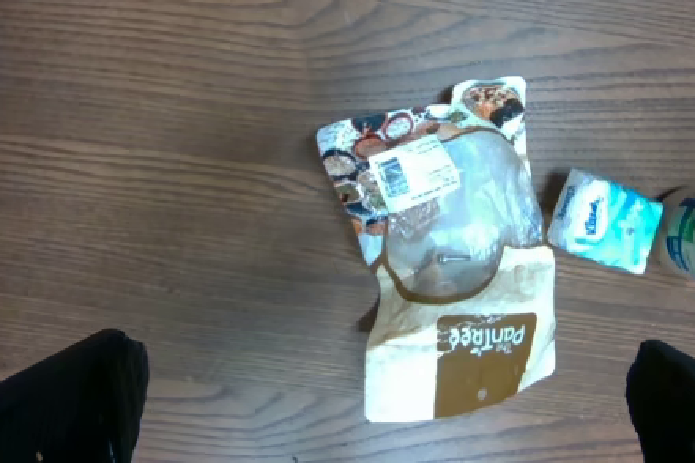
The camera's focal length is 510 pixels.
| the small barcode approach depth from the jaw tips | 21.0 cm |
| the small barcode sideways correction | Right 0.9 cm |
